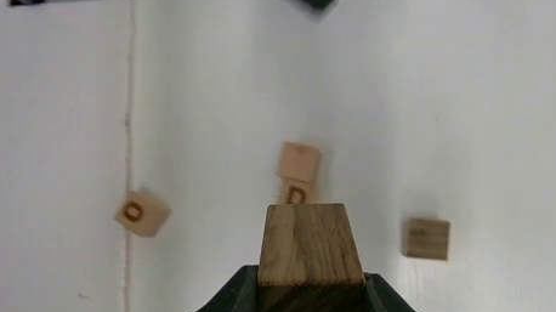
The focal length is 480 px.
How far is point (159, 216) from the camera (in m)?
0.426
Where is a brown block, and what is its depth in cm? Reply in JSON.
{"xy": [311, 274], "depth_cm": 13.1}
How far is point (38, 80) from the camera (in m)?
0.461
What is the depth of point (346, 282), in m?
0.129
